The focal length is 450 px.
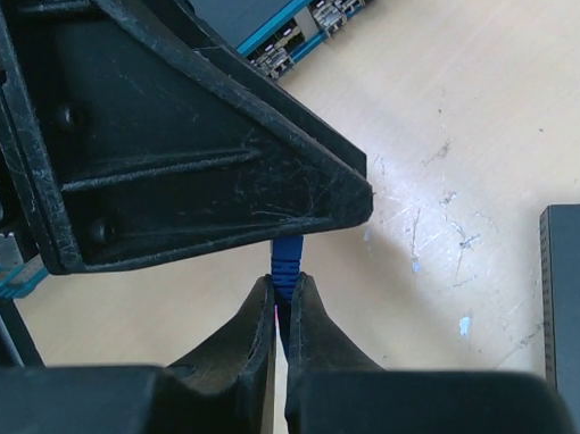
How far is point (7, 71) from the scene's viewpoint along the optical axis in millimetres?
97

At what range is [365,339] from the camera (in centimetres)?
23.9

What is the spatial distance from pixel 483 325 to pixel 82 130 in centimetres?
19.8

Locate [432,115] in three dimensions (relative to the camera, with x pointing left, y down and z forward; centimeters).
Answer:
(-8.1, -5.7, 25.3)

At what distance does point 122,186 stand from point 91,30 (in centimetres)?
3.7

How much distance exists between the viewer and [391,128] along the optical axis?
260 millimetres

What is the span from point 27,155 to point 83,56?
0.03 meters

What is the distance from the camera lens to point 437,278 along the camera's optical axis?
233 millimetres

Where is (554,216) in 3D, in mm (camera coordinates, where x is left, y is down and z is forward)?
(-118, 0, 196)

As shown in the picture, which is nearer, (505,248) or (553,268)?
(553,268)

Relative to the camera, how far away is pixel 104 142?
0.11 meters

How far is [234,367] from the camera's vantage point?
0.08 metres

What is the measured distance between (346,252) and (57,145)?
174mm

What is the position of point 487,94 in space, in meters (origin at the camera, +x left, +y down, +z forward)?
(-0.108, -0.067, 0.244)

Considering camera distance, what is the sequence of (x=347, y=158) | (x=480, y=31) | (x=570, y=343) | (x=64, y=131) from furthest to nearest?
(x=480, y=31), (x=570, y=343), (x=347, y=158), (x=64, y=131)

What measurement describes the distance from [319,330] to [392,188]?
6.69 inches

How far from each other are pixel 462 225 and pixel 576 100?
86 mm

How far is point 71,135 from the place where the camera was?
0.11 meters

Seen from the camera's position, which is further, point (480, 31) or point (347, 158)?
point (480, 31)

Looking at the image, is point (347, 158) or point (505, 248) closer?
point (347, 158)

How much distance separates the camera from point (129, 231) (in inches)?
4.87

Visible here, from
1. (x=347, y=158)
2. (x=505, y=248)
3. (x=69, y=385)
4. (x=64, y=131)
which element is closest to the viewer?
(x=69, y=385)

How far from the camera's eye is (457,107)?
249 mm
